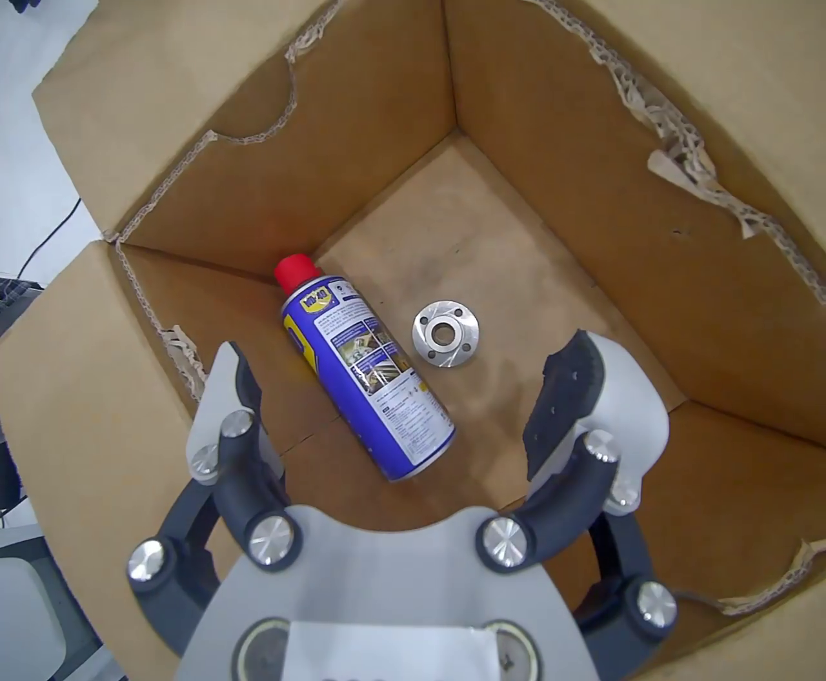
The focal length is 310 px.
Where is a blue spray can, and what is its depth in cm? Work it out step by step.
Location: (364, 374)
Edges: (284, 258), (430, 464)
Size in the image = sqrt((430 - 284)**2 + (464 - 258)**2) = 252 px
True size ~ 19.3 cm
Depth = focal length * true size / size in the image = 310 * 19.3 / 252 = 23.7 cm
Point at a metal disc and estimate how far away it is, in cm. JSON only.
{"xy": [447, 334], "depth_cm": 26.4}
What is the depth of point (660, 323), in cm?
18.8
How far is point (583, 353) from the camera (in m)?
0.08
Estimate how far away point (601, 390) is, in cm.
7.2
